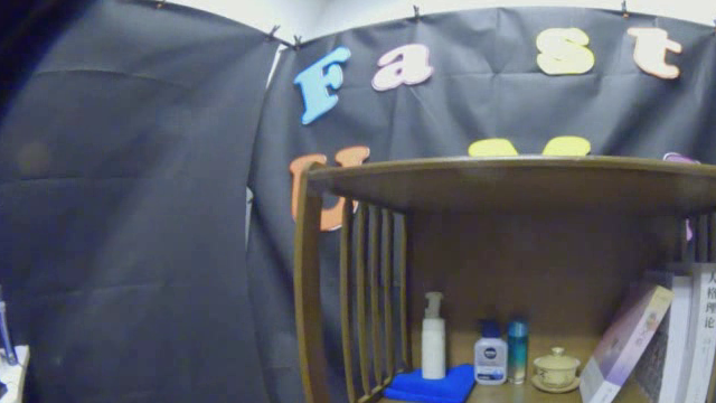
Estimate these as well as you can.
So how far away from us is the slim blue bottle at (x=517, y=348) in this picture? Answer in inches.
20.7 inches or so.
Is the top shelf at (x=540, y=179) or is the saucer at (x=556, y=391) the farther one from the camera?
the saucer
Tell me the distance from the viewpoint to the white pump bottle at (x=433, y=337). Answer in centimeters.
About 60.0 centimeters.
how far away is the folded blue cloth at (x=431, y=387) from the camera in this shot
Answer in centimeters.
Roughly 48.1 centimeters.
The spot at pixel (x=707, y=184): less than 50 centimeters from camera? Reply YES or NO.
YES
